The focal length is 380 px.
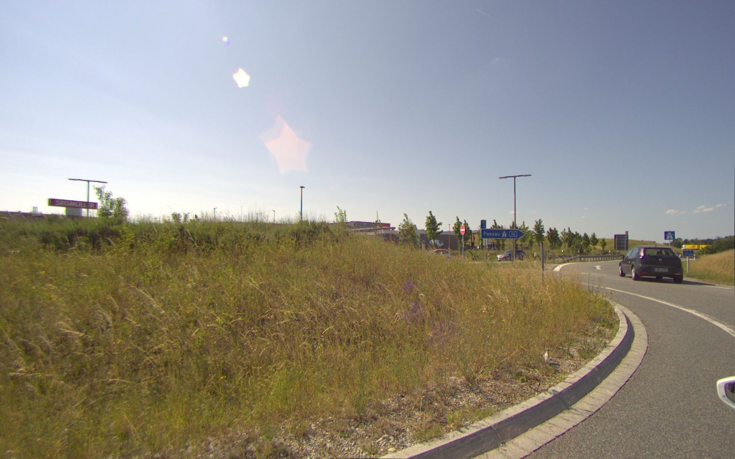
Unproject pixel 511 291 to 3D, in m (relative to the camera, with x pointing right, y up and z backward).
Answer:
(2.94, -1.19, -7.88)

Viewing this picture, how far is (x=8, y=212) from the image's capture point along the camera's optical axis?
8788mm

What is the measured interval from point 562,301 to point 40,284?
795 centimetres

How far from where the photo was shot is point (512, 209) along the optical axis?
31171 millimetres

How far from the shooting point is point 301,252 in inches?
352

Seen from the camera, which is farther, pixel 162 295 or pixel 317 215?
pixel 317 215

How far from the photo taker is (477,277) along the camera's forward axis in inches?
356

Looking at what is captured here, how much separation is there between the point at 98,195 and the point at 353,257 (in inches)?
355

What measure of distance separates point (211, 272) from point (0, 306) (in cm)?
276

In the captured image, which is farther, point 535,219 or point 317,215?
point 535,219

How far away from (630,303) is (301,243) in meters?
7.86

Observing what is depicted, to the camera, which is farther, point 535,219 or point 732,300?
point 535,219

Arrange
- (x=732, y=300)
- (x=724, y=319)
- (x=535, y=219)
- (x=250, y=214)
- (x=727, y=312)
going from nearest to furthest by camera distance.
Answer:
(x=724, y=319) < (x=727, y=312) < (x=732, y=300) < (x=250, y=214) < (x=535, y=219)

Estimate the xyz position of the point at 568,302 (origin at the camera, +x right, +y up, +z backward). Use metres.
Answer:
(3.59, -1.23, -6.84)

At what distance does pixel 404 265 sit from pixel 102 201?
998cm

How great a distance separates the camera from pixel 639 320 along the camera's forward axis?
6860 millimetres

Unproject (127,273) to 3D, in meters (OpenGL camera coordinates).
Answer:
(-3.57, -0.58, -5.54)

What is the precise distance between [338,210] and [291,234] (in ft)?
139

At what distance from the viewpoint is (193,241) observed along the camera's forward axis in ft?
28.2

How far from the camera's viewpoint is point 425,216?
6216cm

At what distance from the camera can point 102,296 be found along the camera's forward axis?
5247 mm

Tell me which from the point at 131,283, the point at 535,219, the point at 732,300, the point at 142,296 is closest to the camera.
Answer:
the point at 142,296

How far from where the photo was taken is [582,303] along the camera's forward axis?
7.20 metres
